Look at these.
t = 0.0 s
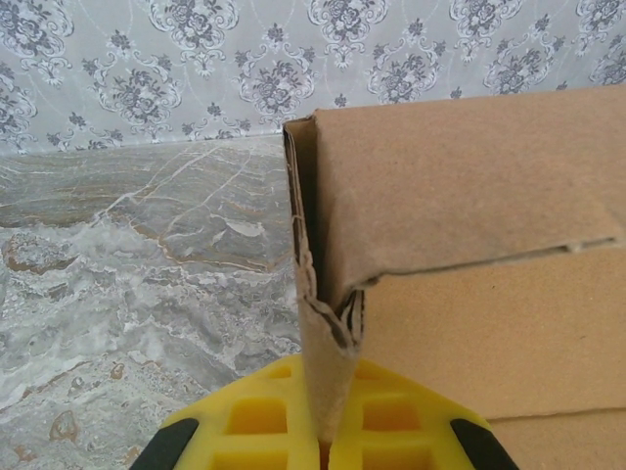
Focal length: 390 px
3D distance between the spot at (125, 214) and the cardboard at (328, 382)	27.3 cm.
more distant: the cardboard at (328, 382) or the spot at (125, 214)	The spot at (125, 214).
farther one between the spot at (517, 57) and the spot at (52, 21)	The spot at (517, 57).
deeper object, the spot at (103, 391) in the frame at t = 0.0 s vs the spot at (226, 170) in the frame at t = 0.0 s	The spot at (226, 170) in the frame at t = 0.0 s.
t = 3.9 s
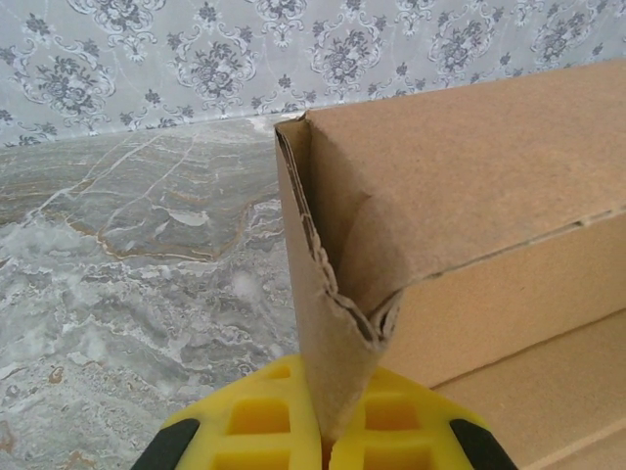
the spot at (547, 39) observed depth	38.7 cm.
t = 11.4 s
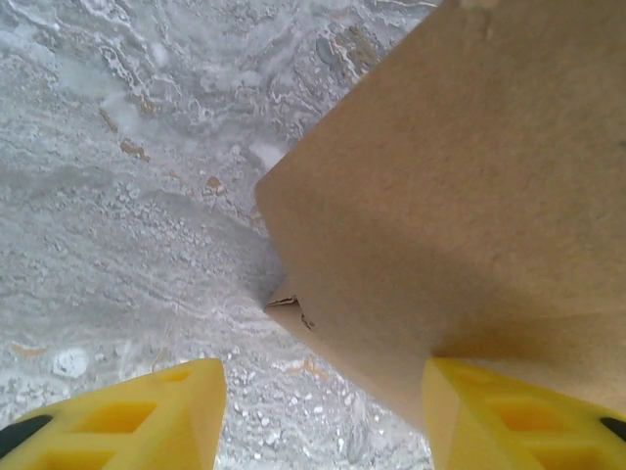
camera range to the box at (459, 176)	6.5 cm.
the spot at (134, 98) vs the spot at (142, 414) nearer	The spot at (142, 414).
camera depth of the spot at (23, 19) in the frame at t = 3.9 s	25.9 cm.
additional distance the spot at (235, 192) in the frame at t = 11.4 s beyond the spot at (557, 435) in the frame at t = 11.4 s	11.1 cm.
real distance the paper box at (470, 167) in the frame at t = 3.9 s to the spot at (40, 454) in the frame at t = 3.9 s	23.0 cm.
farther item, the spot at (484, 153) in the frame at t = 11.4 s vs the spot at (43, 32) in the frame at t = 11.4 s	The spot at (43, 32) in the frame at t = 11.4 s.
